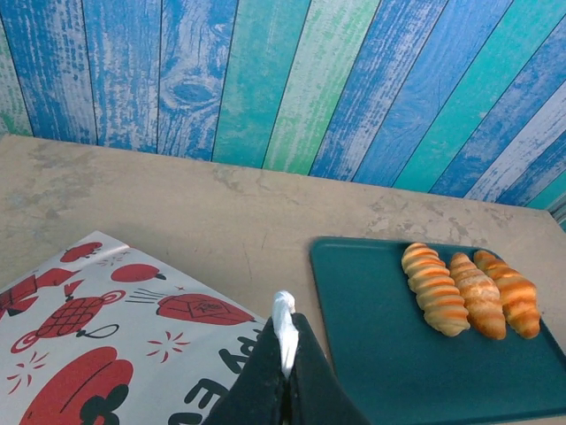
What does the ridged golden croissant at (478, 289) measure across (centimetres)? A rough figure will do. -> roughly 5 cm
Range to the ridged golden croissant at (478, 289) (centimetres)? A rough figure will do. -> It's 51 cm away.
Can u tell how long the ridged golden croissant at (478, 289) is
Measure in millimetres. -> Roughly 138 mm.
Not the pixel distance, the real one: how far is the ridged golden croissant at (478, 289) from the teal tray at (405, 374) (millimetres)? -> Around 178 mm.
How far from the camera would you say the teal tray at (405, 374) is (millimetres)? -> The depth is 434 mm.
